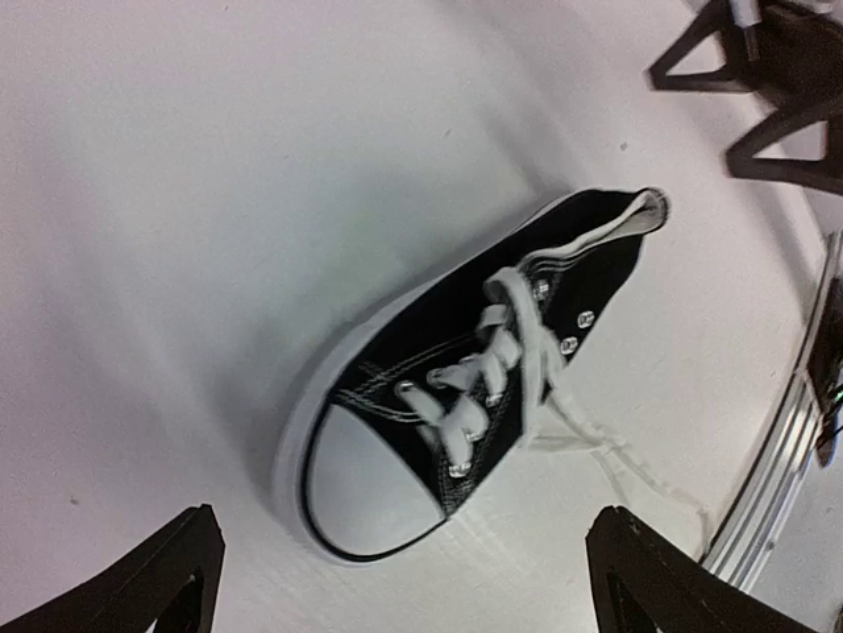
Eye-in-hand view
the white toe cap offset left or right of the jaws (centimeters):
1.9 left
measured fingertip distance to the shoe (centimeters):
8.6
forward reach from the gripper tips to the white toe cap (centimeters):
7.6
